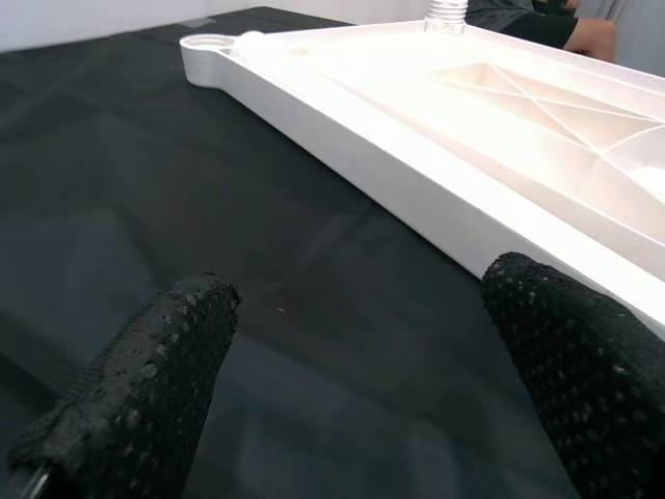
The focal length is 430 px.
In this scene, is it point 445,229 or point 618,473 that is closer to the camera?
point 618,473

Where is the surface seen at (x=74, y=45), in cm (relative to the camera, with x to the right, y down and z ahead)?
(-31.0, -23.8, 50.1)

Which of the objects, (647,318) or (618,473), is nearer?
(618,473)

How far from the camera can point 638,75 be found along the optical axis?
1.333ft

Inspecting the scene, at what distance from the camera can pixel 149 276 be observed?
0.643 feet

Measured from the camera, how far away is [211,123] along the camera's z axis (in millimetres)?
353

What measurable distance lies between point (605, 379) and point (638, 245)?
0.535 feet

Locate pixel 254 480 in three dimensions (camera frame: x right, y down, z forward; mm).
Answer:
(-25, 73, 131)

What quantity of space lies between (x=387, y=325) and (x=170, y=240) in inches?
4.66

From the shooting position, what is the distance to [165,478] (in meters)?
0.064

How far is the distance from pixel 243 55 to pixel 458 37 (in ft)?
0.937

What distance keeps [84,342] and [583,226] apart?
23.3 cm

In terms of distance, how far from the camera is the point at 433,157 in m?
0.246

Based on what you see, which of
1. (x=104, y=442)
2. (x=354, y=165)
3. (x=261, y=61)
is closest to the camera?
(x=104, y=442)

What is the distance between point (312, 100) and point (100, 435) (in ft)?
0.943

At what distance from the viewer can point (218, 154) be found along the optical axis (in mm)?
308

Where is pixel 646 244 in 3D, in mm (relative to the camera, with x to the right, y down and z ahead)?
(140, -1, 190)

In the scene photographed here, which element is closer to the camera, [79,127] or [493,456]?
[493,456]

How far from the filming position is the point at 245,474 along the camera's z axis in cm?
13.2

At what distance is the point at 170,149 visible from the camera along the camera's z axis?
0.304 metres

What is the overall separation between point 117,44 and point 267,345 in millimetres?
514

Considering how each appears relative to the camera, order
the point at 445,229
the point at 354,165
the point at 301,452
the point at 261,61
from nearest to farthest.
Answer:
the point at 301,452
the point at 445,229
the point at 354,165
the point at 261,61

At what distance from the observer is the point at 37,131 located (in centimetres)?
30.0
